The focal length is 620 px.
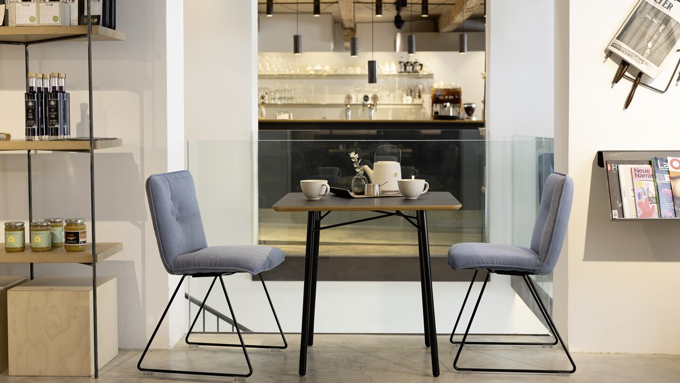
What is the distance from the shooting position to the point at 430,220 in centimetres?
412

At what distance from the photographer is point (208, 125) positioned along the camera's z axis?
562 cm

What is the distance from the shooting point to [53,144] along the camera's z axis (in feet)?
8.96

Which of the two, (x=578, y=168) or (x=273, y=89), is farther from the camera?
(x=273, y=89)

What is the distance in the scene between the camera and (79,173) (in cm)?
319

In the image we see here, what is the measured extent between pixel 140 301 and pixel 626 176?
8.22ft

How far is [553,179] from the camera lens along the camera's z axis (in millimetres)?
2883

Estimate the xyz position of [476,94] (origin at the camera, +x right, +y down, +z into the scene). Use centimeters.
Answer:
(237, -168, 1077)

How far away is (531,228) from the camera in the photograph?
12.8 feet

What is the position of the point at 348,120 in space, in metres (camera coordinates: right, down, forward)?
(0.12, -0.93, 8.07)

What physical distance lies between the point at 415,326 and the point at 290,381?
129 centimetres

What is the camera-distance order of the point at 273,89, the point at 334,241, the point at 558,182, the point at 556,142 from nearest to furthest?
the point at 558,182 → the point at 556,142 → the point at 334,241 → the point at 273,89

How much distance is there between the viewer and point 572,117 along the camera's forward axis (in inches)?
122

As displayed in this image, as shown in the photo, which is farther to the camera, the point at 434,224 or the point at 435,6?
the point at 435,6

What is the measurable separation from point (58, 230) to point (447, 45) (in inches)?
381

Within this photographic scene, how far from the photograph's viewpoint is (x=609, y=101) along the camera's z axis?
309 cm

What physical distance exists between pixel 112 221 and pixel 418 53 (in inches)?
320

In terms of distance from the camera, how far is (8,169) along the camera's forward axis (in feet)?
10.4

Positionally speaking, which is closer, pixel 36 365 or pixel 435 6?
pixel 36 365

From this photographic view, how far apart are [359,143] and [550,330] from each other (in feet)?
5.15

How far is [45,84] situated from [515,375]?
2.50 metres

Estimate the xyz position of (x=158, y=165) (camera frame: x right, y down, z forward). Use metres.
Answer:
(-0.93, -0.13, 3.18)

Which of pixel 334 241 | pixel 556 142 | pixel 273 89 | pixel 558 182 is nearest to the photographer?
pixel 558 182
